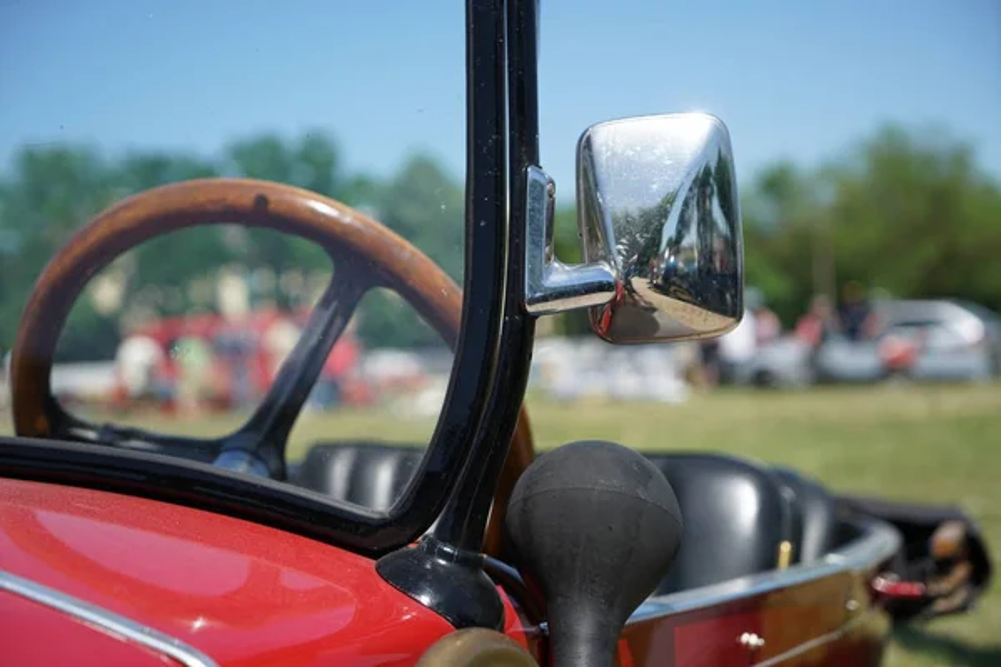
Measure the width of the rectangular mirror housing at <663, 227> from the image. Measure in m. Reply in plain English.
Maybe 0.12 metres.
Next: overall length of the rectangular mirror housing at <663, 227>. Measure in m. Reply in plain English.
Roughly 0.17 metres.
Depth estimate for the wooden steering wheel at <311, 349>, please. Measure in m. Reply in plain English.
1.61 metres, roughly.
